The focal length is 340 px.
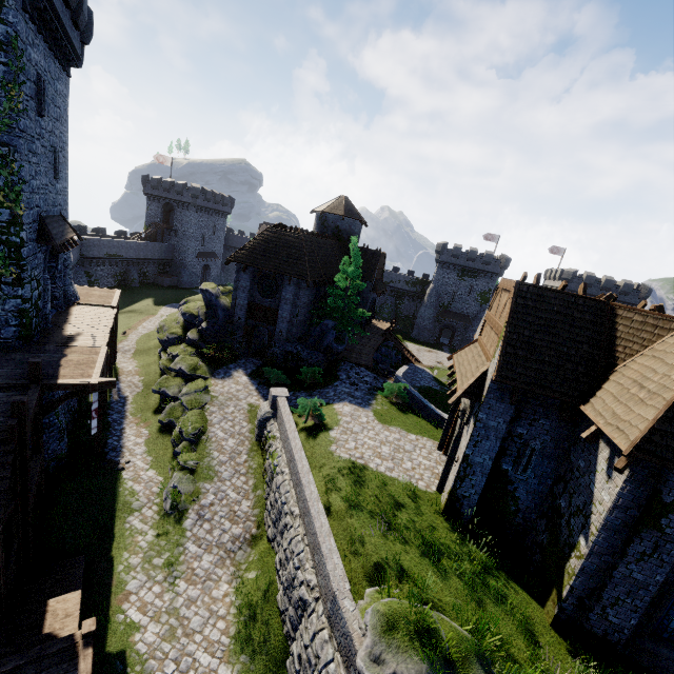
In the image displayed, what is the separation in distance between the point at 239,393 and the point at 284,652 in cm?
1474

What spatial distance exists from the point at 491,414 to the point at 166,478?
15.9 meters

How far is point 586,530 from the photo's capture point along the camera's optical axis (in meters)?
9.21

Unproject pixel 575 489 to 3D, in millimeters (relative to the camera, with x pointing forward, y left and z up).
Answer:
(10250, -7255, -4629)

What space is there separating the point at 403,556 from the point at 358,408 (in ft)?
31.9

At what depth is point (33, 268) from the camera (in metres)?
15.5

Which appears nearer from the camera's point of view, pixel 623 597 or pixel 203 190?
pixel 623 597

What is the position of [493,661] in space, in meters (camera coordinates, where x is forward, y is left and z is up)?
(7.90, -3.67, -7.62)

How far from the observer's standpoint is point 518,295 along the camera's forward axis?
12.0m

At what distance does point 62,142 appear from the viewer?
19156 millimetres

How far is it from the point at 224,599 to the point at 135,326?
31.6 metres

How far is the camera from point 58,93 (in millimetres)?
17703

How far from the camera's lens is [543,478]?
38.6 feet

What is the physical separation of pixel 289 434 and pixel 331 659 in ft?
27.8

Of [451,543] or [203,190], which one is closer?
[451,543]

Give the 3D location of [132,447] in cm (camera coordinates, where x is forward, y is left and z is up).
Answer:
(1905, 1158, -622)

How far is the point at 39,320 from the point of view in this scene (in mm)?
16969

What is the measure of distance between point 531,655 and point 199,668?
9842mm

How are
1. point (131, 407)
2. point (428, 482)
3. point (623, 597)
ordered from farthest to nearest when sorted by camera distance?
point (131, 407) → point (428, 482) → point (623, 597)

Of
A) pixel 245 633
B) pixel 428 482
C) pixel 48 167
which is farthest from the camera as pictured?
pixel 48 167

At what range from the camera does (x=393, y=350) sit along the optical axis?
3484 centimetres

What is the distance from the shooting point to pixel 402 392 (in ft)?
72.0

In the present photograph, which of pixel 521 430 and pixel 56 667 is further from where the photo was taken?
pixel 521 430
